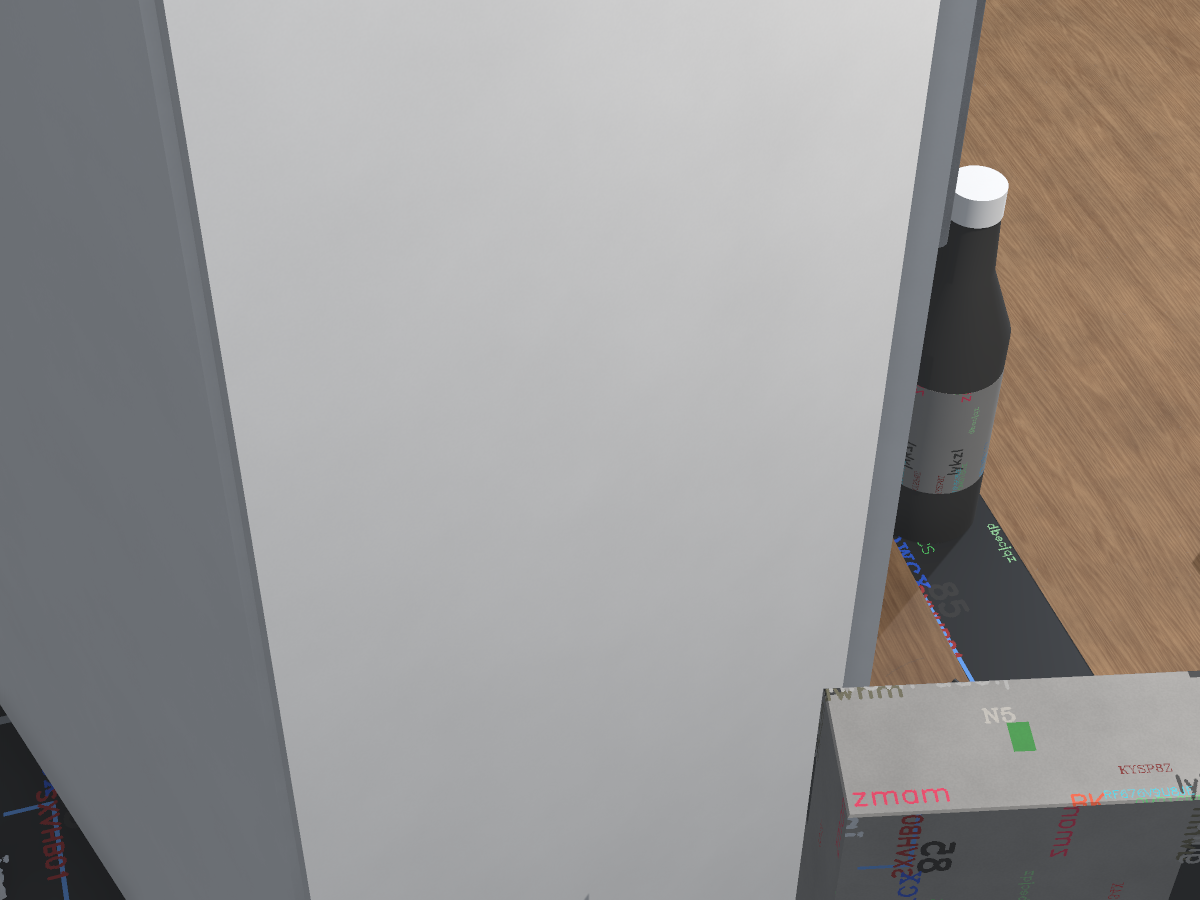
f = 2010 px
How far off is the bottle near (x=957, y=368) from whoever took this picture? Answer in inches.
41.5
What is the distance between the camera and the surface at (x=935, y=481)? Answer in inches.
43.8
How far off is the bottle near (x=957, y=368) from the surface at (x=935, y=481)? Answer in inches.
3.3
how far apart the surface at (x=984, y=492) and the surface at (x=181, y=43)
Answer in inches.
66.2
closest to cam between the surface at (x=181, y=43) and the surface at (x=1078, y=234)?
surface at (x=181, y=43)
